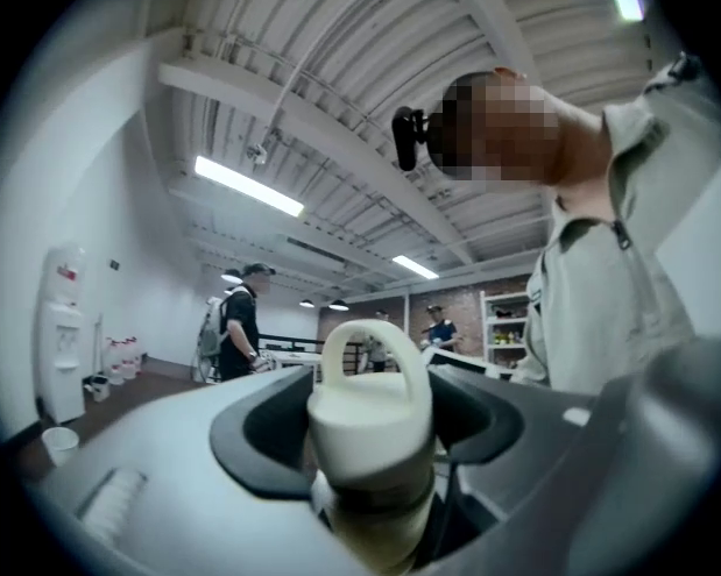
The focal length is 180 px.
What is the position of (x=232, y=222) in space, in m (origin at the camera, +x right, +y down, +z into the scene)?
(-2.449, -1.236, 2.818)

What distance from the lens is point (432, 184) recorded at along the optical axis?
5.917 feet

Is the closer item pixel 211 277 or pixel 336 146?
pixel 336 146

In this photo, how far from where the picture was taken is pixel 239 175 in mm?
1220

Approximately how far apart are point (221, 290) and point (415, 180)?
5.607 meters

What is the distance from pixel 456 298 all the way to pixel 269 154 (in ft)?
13.126

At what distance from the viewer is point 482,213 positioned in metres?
2.109

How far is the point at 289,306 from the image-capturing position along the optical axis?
519.4cm

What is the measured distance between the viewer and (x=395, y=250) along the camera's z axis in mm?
3525

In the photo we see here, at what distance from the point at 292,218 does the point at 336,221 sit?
726mm

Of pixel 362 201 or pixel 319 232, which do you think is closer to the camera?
pixel 362 201

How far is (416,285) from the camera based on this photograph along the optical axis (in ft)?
13.904

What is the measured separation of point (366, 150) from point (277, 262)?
3.398 metres

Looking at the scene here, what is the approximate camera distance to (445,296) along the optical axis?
3656 mm

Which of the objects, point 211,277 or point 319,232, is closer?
point 319,232

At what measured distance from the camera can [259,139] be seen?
1347 mm

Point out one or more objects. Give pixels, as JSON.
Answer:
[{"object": "water dispenser", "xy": [64, 329]}]

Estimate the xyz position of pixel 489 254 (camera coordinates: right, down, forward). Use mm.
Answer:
(2624, -687, 3030)
